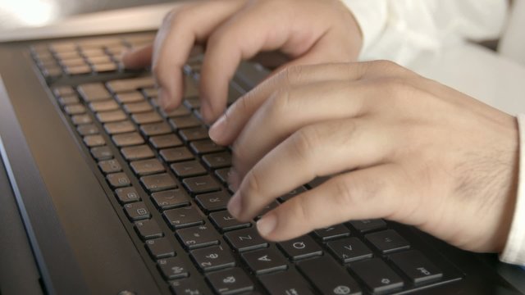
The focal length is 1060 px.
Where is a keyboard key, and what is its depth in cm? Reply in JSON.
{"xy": [416, 266], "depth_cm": 36.6}
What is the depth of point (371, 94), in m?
0.384
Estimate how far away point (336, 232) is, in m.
0.385
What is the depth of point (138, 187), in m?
0.416
